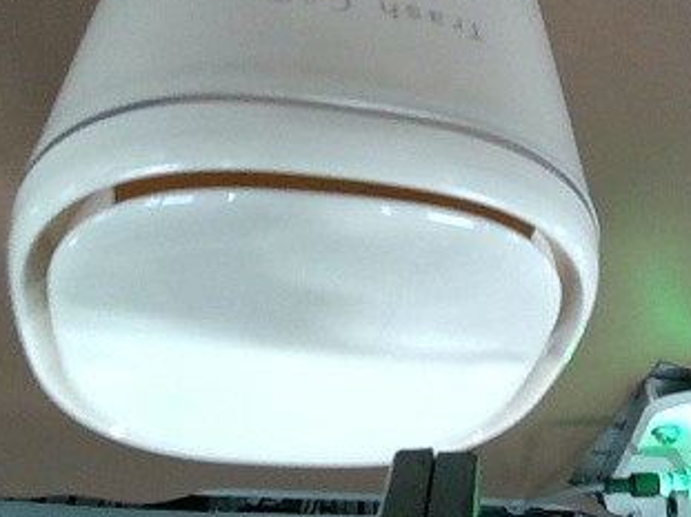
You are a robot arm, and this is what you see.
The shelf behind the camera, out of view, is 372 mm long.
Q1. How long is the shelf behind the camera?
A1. 372 mm

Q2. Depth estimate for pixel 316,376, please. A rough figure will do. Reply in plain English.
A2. Roughly 21 cm.

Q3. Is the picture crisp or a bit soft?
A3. A bit soft

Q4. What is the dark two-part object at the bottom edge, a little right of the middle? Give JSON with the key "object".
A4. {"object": "gripper fingers"}

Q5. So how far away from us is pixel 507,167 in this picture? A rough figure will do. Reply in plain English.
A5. Estimated at 16 cm.

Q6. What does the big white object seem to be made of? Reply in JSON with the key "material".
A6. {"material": "plastic"}

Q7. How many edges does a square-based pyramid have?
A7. Eight edges

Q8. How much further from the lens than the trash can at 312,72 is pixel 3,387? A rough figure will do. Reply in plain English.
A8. It's 33 cm deeper.

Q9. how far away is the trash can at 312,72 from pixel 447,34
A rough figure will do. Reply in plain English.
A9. Best guess: 3 cm.

